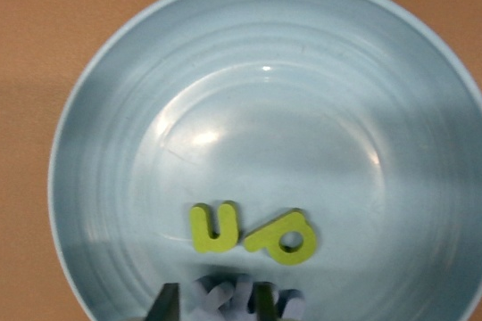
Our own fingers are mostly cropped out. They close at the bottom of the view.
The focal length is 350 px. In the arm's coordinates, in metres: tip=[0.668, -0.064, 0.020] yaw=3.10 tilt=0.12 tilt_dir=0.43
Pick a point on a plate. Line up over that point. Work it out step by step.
Plate: at (279, 84)
Where the gripper would land: (220, 302)
Offset right in the image ~ 0.031 m
Offset up in the image ~ 0.108 m
Image right, in the arm's axes = (cos(yaw), sin(yaw)) = (cos(3.10), sin(3.10)) = (-0.999, 0.042)
Image up, in the arm's axes = (-sin(yaw), cos(yaw)) = (-0.042, -0.999)
Move = offset right * image right + offset up * image up = 0.031 * (-0.999, 0.042) + 0.108 * (-0.042, -0.999) = (-0.036, -0.107) m
Goal = tip + move = (0.668, -0.064) + (-0.036, -0.107) = (0.632, -0.171) m
Distance to move = sqrt((-0.036)**2 + (-0.107)**2) = 0.113 m
Lined up to begin with (within 0.02 m)? 0.113 >= 0.02, so no
